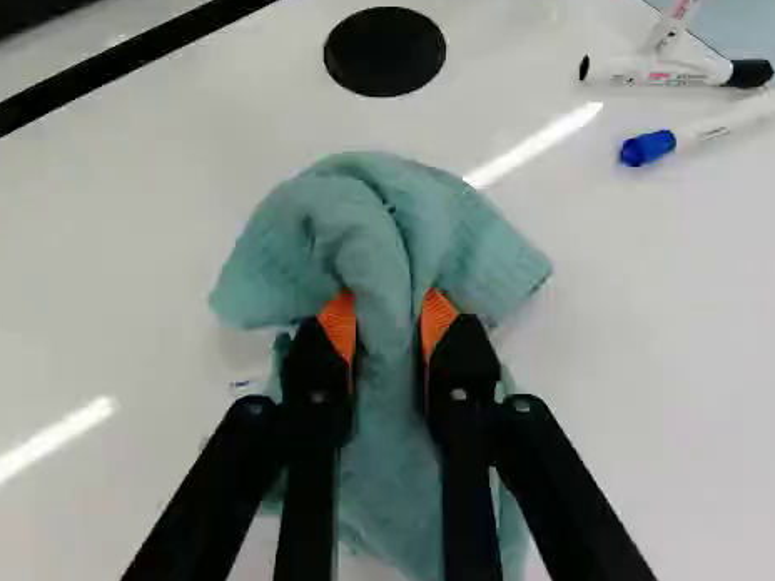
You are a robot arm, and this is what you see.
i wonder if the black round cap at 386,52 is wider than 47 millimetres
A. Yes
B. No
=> A. Yes
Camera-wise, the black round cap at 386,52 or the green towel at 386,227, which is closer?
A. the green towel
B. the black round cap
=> A. the green towel
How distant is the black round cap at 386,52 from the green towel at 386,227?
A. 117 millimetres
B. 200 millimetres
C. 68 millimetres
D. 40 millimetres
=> B. 200 millimetres
